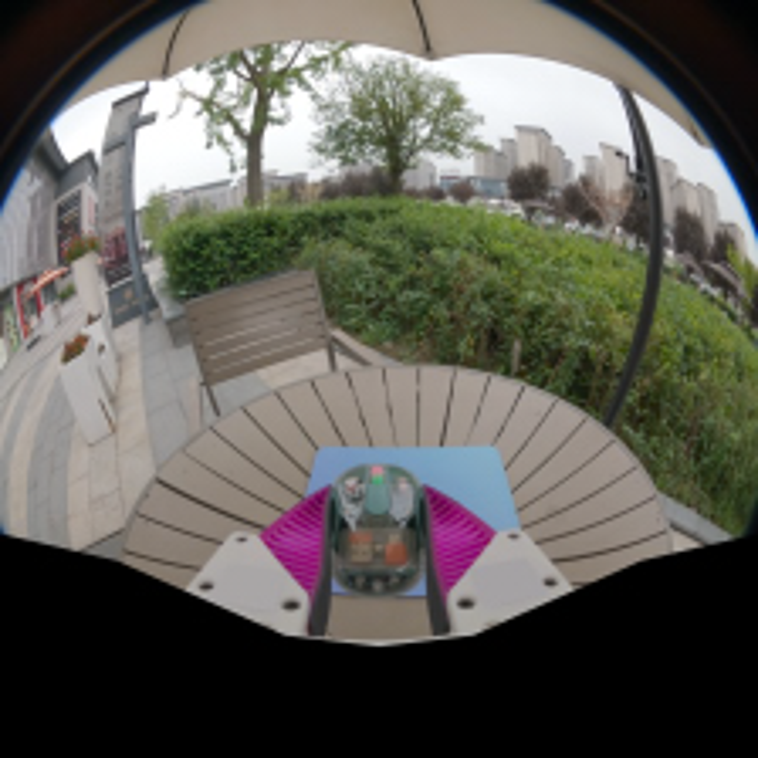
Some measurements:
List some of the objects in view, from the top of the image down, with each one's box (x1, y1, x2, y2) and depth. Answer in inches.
green tree: [508, 162, 548, 200], 170.4 in
brown wooden chair: [186, 271, 376, 416], 34.8 in
blue mat: [308, 447, 521, 531], 14.1 in

